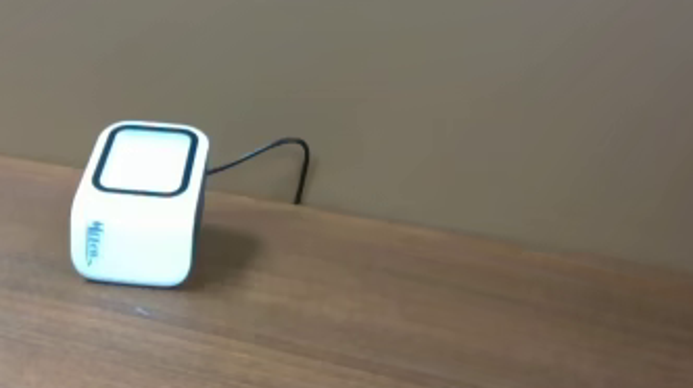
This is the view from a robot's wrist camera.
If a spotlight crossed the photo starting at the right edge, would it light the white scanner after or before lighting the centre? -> after
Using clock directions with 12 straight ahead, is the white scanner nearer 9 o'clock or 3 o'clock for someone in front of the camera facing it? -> 3 o'clock
